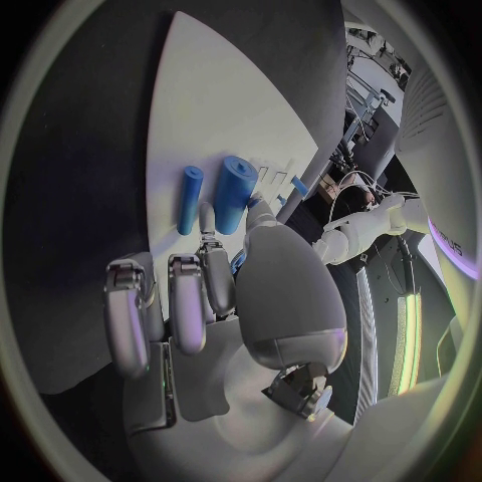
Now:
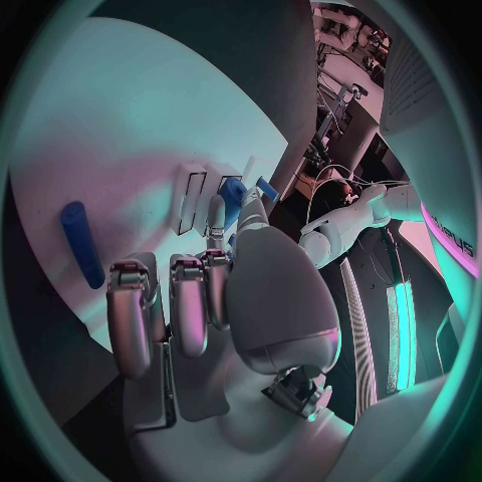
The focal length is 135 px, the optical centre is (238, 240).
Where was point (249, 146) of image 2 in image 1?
[291, 150]
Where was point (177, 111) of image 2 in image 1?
[259, 123]
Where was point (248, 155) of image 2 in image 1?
[289, 157]
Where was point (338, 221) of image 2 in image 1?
[358, 223]
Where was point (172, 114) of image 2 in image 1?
[256, 125]
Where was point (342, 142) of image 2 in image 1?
[368, 148]
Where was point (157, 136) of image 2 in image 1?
[246, 136]
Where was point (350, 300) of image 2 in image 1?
[363, 311]
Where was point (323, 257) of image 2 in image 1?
[341, 254]
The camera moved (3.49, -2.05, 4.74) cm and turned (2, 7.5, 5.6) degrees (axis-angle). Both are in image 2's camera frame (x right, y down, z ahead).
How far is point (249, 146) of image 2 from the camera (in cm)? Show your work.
Match in image 1: (291, 150)
Lens distortion: too large to triangulate
Depth by eye ≈ 15.5 cm
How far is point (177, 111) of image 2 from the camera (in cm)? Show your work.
Match in image 1: (259, 123)
Lens distortion: too large to triangulate
Depth by eye ≈ 6.5 cm
